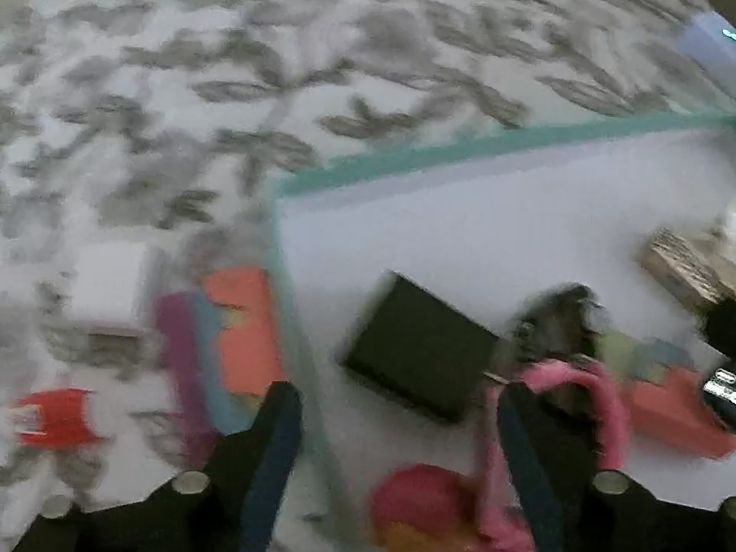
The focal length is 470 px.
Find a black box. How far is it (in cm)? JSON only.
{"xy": [406, 353], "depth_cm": 16.5}
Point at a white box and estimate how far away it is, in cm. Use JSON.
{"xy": [112, 284], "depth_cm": 17.7}
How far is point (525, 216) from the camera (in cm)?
22.1
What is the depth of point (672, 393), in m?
0.167
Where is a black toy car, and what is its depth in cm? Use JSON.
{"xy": [559, 330], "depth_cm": 15.8}
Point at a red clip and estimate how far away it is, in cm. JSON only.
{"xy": [54, 418], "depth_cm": 15.7}
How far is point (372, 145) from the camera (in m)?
0.237
